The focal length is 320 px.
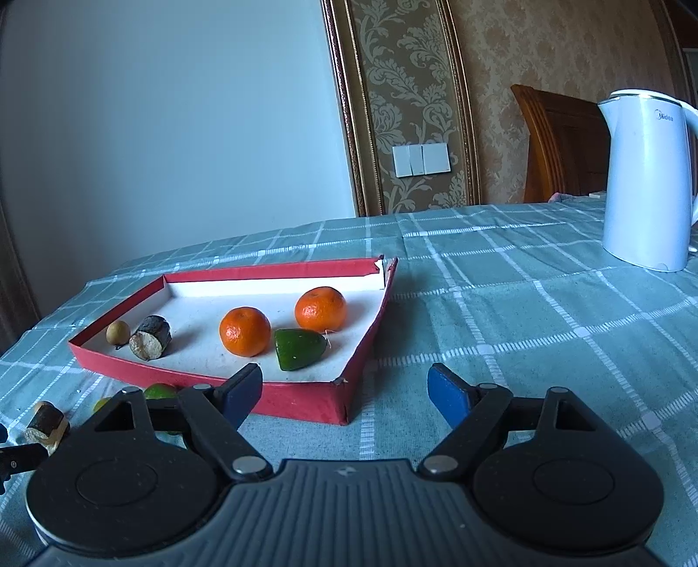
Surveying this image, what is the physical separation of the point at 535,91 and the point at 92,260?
1647mm

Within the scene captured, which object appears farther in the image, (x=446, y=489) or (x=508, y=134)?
(x=508, y=134)

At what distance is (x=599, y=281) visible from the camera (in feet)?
0.936

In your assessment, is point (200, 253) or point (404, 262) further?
point (200, 253)

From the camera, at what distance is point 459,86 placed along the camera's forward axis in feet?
2.676

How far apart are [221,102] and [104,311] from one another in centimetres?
67.1

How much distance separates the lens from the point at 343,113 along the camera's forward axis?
778 millimetres

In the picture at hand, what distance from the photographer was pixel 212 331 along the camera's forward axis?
1.034ft

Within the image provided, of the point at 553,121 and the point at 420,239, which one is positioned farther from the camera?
the point at 553,121

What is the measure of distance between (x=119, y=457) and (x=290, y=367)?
0.620ft

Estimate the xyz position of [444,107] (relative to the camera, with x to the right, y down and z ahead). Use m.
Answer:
(0.293, -0.546, 0.835)

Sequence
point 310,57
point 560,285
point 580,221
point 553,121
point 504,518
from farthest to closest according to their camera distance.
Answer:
point 553,121, point 310,57, point 580,221, point 560,285, point 504,518

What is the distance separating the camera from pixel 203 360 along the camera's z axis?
27.0 centimetres

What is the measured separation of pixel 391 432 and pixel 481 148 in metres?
1.048

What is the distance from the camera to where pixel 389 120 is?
2.684ft

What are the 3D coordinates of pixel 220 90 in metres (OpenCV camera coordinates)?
(-0.361, -0.574, 0.758)

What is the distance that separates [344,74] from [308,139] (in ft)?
0.719

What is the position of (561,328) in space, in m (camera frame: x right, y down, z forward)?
(0.182, 0.032, 0.231)

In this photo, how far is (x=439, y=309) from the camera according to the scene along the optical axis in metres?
0.295

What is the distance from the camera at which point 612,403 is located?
147mm

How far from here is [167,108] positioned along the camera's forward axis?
0.744 meters

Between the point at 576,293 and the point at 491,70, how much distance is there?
100.1 cm

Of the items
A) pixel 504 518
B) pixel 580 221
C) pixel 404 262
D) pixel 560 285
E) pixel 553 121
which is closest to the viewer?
pixel 504 518
